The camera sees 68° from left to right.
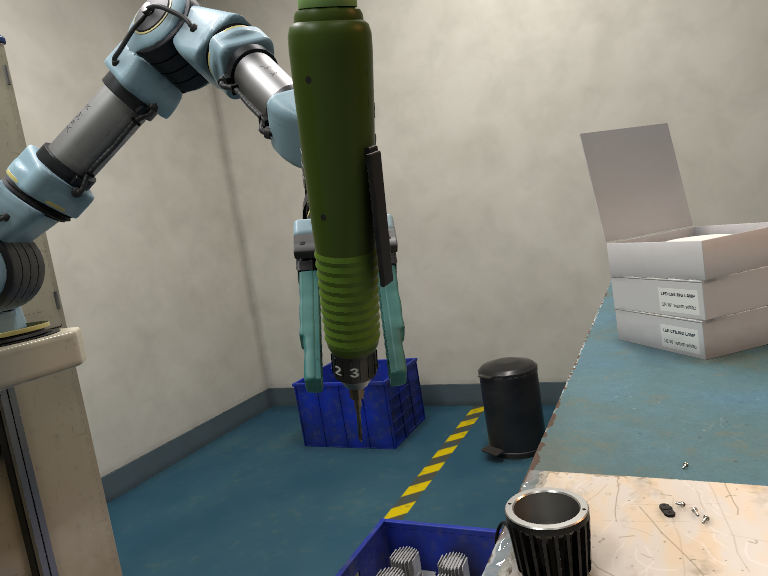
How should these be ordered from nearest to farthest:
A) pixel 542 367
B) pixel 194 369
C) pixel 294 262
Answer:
1. pixel 542 367
2. pixel 194 369
3. pixel 294 262

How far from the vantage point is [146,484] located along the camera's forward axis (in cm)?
270.7

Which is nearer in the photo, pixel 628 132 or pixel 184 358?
pixel 628 132

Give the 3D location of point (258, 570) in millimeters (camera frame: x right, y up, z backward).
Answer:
(-406, -914, -1841)

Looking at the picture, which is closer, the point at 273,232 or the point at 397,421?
the point at 397,421

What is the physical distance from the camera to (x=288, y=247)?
342.2cm

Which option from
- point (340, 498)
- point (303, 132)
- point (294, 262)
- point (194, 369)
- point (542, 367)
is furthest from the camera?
point (294, 262)

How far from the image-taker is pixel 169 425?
292.8 cm

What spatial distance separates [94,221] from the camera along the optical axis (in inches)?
104.39

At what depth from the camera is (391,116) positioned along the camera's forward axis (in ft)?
9.865

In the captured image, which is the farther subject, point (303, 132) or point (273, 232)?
point (273, 232)

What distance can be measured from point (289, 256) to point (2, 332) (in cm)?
267.6

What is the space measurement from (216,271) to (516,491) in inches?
83.11

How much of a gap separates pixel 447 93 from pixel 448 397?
1602 millimetres

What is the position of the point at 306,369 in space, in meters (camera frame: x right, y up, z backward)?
(-0.052, -0.054, -0.378)

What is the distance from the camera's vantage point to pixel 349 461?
2593 millimetres

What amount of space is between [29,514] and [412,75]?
2579 mm

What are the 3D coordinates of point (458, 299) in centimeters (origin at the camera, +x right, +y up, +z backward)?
(39.5, -6.1, -301.9)

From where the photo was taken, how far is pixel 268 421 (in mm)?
3367

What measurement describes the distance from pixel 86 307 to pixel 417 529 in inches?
76.55

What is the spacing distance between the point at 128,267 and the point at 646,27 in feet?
8.585

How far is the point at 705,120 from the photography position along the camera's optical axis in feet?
7.920

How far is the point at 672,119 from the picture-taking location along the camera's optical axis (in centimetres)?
246.5
